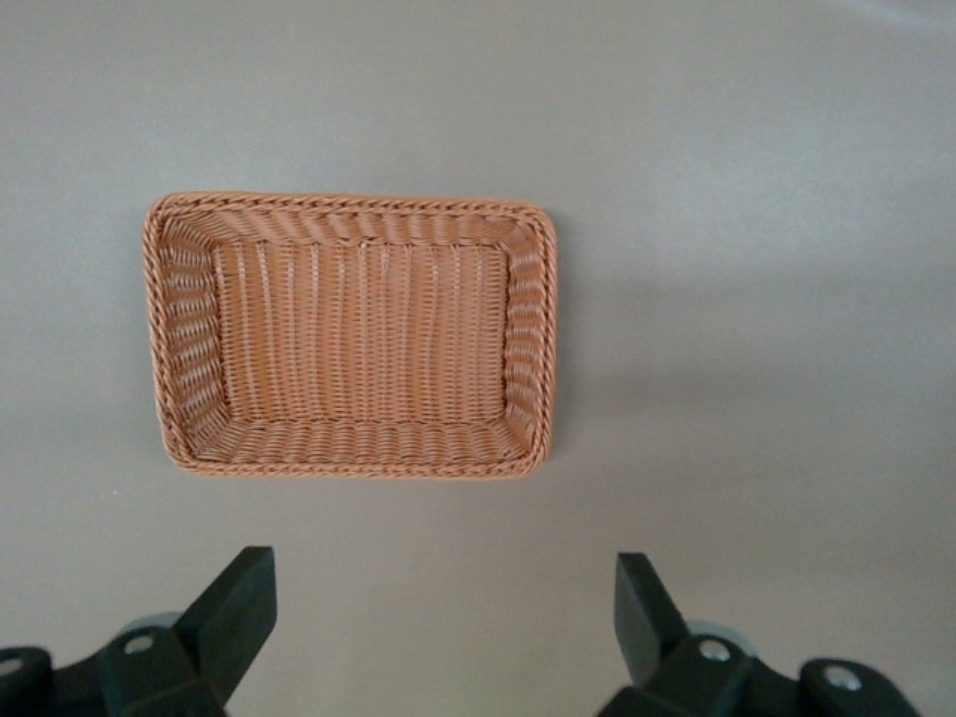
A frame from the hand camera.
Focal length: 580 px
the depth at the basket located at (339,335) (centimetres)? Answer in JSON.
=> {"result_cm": 55.6}
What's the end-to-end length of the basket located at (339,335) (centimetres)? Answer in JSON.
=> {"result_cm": 34.5}
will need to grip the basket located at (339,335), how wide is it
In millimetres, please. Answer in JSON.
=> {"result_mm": 245}
